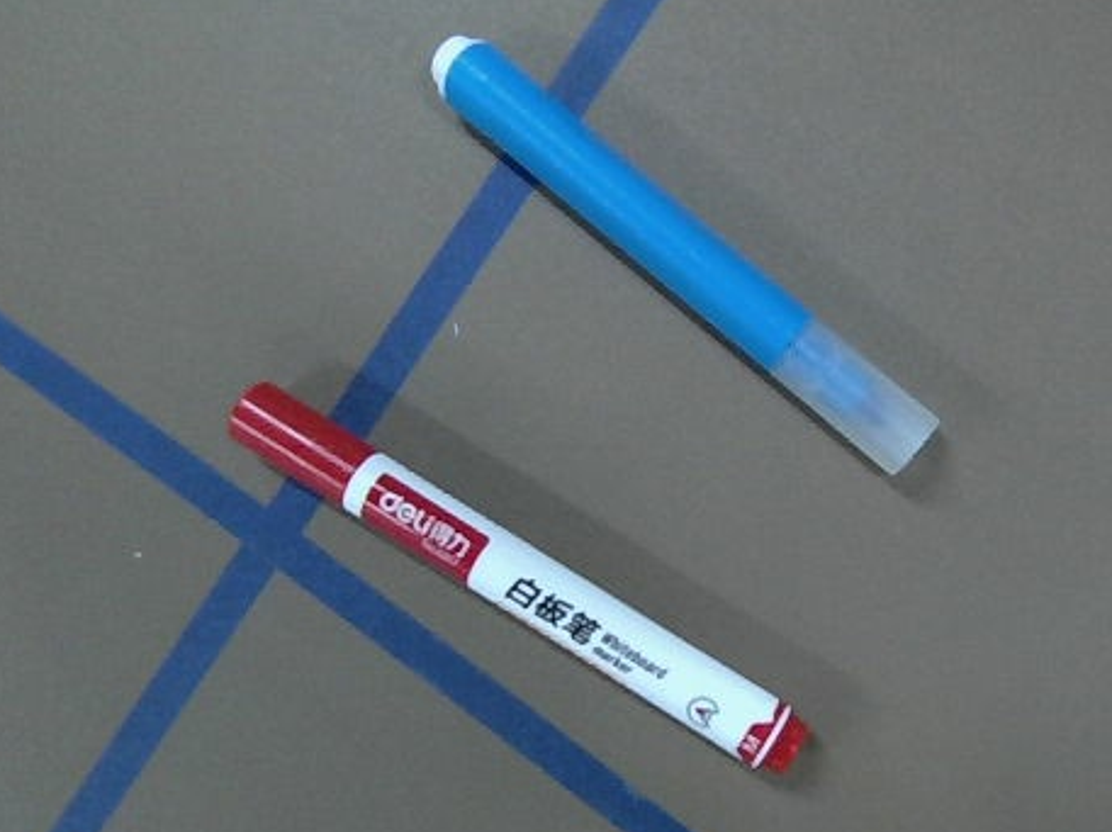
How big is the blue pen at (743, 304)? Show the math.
Real span ~ 13.2 cm
Edges: (439, 51), (916, 448)
Span in pixels = sqrt((916 - 439)**2 + (448 - 51)**2) = 621 px
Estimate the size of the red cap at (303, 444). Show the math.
Real span ~ 3.0 cm
Edges: (237, 402), (350, 473)
Span in pixels = sqrt((350 - 237)**2 + (473 - 402)**2) = 133 px
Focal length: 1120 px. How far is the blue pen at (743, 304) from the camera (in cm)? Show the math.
Depth = focal length * real span / span in pixels = 1120 * 13.2 / 621 = 23.8 cm
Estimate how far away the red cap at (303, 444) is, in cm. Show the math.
Depth = focal length * real span / span in pixels = 1120 * 3.0 / 133 = 25.3 cm
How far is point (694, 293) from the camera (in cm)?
23.9
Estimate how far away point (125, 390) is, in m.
0.263
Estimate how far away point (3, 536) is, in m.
0.268
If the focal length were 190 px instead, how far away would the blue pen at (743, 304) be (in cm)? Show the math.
Depth = focal length * real span / span in pixels = 190 * 13.2 / 621 = 4.0 cm
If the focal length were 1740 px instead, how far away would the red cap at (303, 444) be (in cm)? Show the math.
Depth = focal length * real span / span in pixels = 1740 * 3.0 / 133 = 39.2 cm
